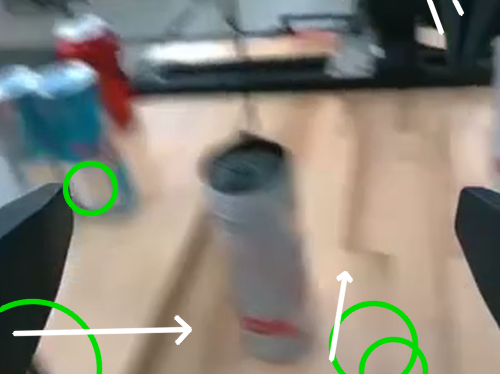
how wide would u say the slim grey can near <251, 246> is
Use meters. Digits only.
0.048
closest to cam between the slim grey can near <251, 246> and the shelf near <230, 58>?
slim grey can
